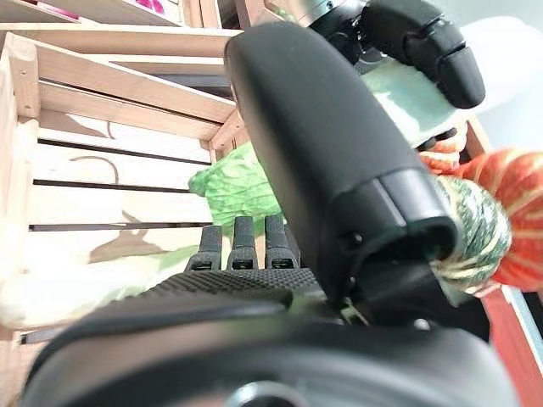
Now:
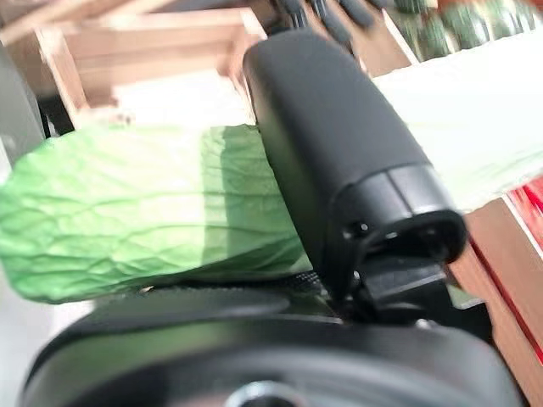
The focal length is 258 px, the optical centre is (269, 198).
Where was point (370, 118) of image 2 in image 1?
moved
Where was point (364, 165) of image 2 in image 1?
moved
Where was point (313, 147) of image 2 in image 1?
moved
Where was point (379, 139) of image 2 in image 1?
moved
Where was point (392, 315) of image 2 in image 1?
on the gripper
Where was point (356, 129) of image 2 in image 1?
moved
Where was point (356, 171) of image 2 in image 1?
moved
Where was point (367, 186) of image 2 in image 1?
moved
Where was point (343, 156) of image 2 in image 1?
moved
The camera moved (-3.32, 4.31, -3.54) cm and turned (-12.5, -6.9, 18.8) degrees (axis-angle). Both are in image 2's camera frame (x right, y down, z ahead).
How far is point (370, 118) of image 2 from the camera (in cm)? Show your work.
Same point in image 1: it moved, so can't triangulate
Depth ≈ 6.0 cm
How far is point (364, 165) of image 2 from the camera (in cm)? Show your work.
Same point in image 1: it moved, so can't triangulate
Depth ≈ 5.5 cm
